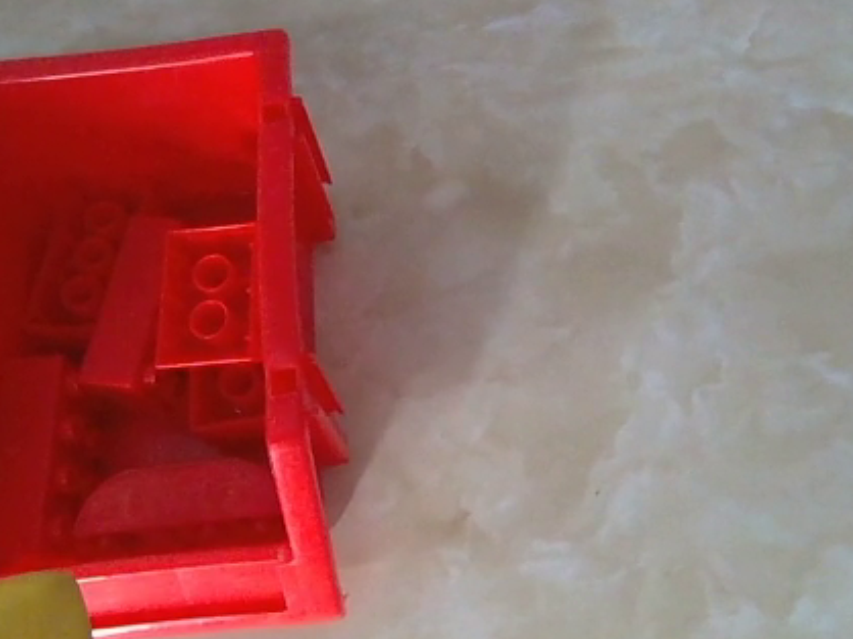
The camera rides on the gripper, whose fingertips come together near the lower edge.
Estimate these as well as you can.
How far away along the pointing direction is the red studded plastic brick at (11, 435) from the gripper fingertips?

about 142 mm

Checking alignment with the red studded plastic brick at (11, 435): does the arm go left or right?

left

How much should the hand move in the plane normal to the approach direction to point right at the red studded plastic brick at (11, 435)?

left 148 mm; down 73 mm

